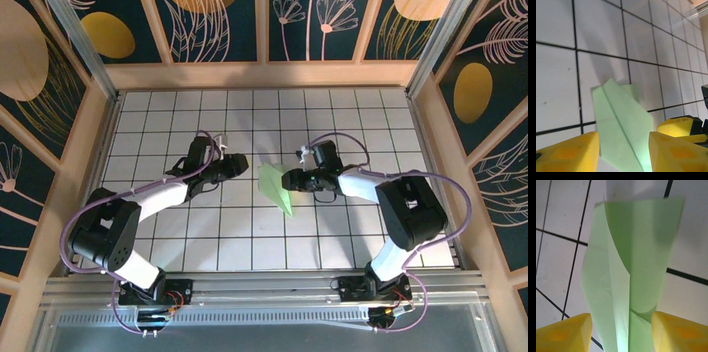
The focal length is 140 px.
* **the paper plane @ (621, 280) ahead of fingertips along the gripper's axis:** 1.9 in
